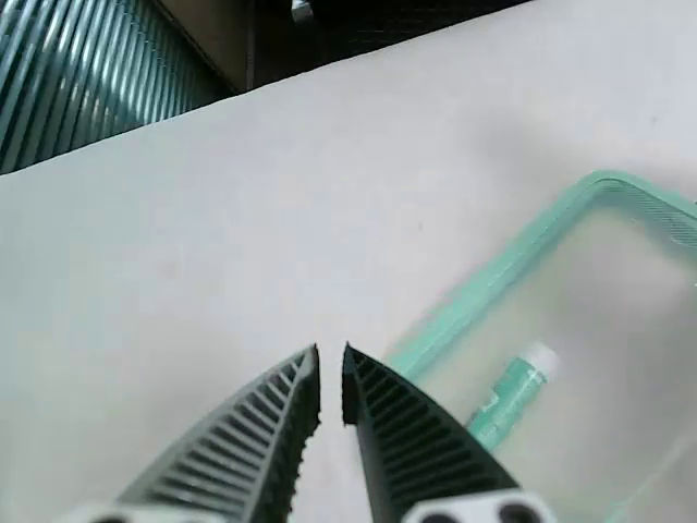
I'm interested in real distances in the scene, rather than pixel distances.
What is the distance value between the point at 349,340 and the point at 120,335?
174 millimetres

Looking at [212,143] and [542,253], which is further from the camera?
[212,143]

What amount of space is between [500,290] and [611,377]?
2.77 inches

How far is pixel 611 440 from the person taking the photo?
9.24 inches

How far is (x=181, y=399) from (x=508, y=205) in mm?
238

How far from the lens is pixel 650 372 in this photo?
0.241m

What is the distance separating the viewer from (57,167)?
0.462 m

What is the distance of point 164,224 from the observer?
382mm

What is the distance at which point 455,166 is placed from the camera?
32.6 centimetres

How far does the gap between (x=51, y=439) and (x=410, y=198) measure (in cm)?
29.1

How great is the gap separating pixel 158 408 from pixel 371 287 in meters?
0.158

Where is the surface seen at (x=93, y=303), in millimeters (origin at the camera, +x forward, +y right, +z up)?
(375, -195, -30)

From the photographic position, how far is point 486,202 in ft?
1.011

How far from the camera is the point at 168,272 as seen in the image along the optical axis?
36.1 centimetres

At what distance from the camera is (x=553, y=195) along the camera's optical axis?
29.5cm

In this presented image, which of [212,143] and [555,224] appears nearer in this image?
[555,224]

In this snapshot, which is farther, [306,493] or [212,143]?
[212,143]

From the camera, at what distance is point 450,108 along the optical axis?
346 millimetres

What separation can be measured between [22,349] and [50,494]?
12.5 centimetres

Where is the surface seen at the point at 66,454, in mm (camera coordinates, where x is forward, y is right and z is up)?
(331, -190, -128)

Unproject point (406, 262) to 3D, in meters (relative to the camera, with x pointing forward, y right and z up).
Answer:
(0.310, 0.036, 0.001)
